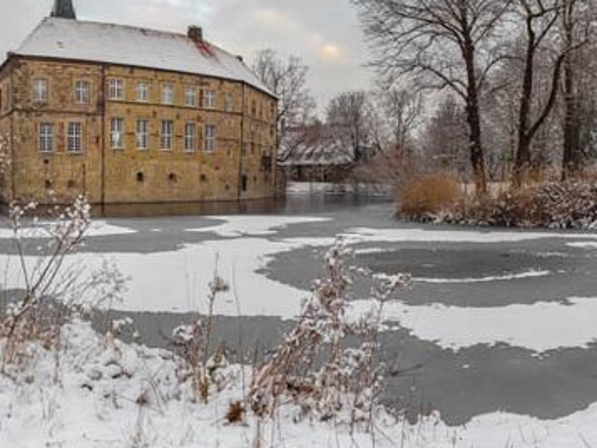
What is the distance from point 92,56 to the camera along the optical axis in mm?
48577

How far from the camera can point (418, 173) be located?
27292mm

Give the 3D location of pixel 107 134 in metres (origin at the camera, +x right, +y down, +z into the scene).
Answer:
(-7.88, -4.29, 48.62)

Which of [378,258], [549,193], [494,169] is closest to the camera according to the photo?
[378,258]

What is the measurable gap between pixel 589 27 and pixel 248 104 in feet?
107

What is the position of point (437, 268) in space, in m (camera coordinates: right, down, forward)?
(1.99, 0.62, 12.51)

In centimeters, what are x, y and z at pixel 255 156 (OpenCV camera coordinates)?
(-157, -396, 5709)

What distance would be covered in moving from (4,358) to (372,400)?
223cm

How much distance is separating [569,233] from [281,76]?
54338 millimetres

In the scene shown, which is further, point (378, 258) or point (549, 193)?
point (549, 193)

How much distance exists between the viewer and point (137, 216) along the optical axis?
93.6 feet

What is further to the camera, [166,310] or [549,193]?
[549,193]

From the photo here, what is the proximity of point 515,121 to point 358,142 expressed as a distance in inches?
1454

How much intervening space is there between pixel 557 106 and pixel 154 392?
26.0m

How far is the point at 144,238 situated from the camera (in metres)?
18.6

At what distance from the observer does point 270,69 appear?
71.5 meters

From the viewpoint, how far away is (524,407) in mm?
5418

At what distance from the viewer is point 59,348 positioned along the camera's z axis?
6.52 metres

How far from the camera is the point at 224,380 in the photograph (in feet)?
19.0

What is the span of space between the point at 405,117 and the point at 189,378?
57786 mm

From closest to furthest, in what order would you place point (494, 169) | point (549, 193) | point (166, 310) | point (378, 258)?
point (166, 310)
point (378, 258)
point (549, 193)
point (494, 169)

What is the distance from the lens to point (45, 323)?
769cm
